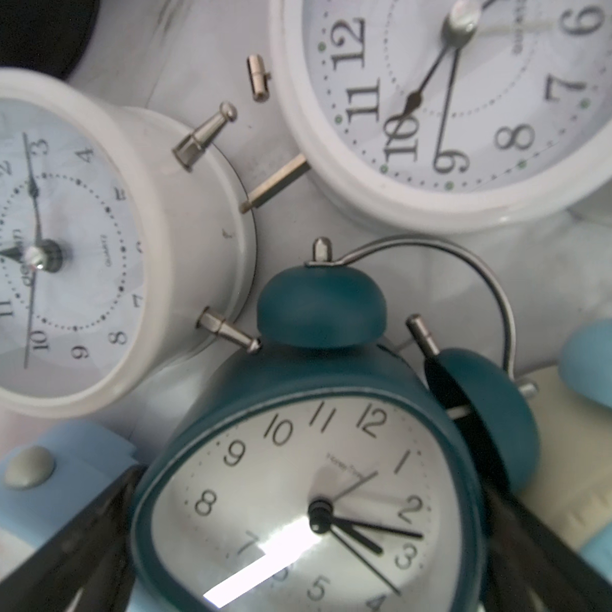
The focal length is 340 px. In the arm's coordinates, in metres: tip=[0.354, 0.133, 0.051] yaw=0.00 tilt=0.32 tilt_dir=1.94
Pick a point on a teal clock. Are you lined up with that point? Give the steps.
Teal clock: at (302, 503)
Spot straight below the gripper: (305, 488)
Gap right in the picture ≈ 0.001 m
Gap up in the picture ≈ 0.004 m
Picture right, in the arm's axes = (cos(yaw), sin(yaw)) = (cos(0.00), sin(0.00)) = (1.000, 0.000)
Picture up, in the arm's axes = (-sin(yaw), cos(yaw)) = (0.000, 1.000)
Move = gap right × picture right + gap up × picture up = 0.001 × (1.000, 0.000) + 0.004 × (0.000, 1.000) = (0.001, 0.004) m
New position = tip + move = (0.354, 0.133) + (0.001, 0.004) = (0.355, 0.137) m
Distance to move = √(0.001² + 0.004²) = 0.004 m
Lined up (within 0.02 m)? 0.004 < 0.02, so yes
